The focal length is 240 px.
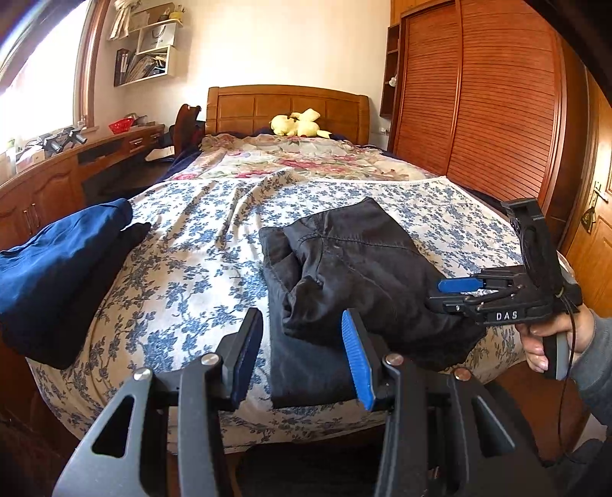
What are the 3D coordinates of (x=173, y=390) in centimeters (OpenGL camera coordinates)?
(-4.5, -4.7, -6.1)

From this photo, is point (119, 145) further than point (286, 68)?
No

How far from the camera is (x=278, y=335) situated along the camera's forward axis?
23.1cm

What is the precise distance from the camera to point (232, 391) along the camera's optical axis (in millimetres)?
65

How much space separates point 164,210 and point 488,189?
1398mm

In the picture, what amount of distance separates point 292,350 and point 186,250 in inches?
12.34

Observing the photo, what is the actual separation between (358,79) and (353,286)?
235.4cm

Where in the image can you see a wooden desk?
[76,164]

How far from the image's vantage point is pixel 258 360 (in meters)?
0.227

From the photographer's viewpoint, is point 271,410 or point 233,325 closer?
point 271,410

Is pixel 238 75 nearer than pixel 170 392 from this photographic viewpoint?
No

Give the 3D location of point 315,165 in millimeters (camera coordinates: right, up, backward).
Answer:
(62, 472, -1189)

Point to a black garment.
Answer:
[356,268]

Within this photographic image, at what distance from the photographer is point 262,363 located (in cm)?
22.5

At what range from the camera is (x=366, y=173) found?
3.509ft

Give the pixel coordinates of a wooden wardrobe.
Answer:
(497, 115)

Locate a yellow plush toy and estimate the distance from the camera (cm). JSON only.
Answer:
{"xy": [298, 122], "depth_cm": 171.2}

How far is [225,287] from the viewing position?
1.073ft

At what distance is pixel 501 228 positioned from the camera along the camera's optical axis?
61.7cm

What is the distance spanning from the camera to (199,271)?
0.367 m

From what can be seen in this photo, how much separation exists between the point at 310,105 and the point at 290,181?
1.406 meters

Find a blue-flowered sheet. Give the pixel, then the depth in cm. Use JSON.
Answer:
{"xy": [184, 275], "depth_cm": 34.8}
